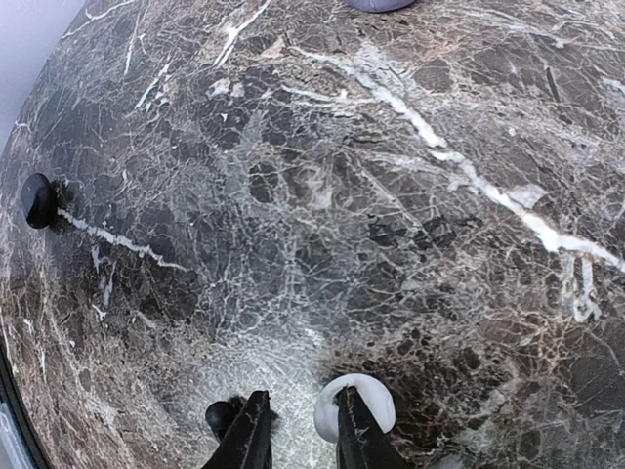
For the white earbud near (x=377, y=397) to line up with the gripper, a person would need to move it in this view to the left.
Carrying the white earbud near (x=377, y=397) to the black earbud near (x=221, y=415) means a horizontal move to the left in the frame.
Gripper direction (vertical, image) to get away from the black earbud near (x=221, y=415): up.
